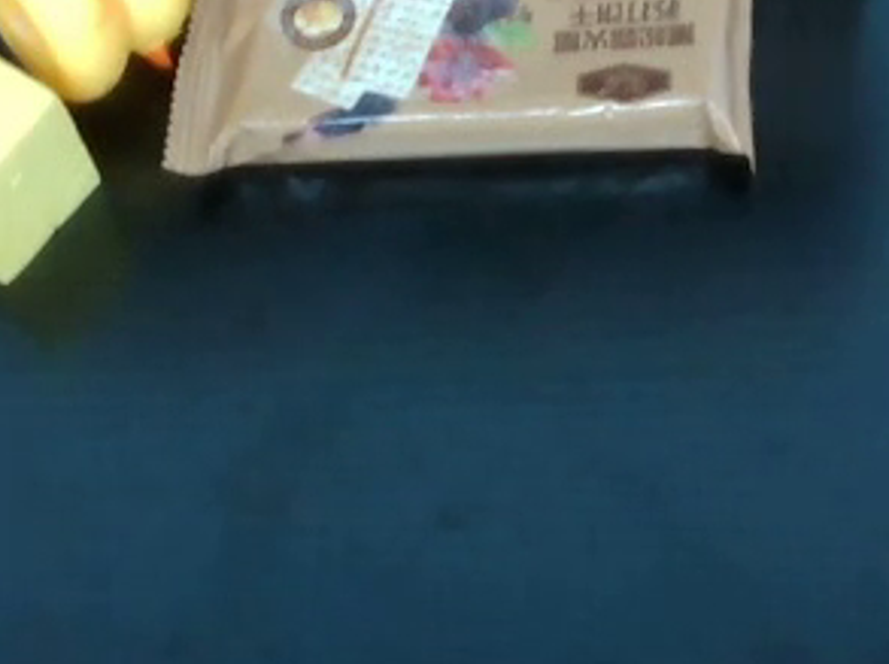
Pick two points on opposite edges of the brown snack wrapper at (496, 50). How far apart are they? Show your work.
True size ≈ 13.3 cm
Opposite edges: (184, 57), (748, 45)
Size in pixels = √((748 − 184)² + (57 − 45)²) = 564 px
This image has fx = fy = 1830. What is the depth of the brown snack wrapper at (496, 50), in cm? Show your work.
Depth = focal length × true size / size in pixels = 1830 × 13.3 / 564 = 43.2 cm
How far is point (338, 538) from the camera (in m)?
0.396
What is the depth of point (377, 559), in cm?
39.2
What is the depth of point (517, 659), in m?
0.376
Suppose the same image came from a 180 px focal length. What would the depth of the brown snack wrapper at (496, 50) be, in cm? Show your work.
Depth = focal length × true size / size in pixels = 180 × 13.3 / 564 = 4.2 cm
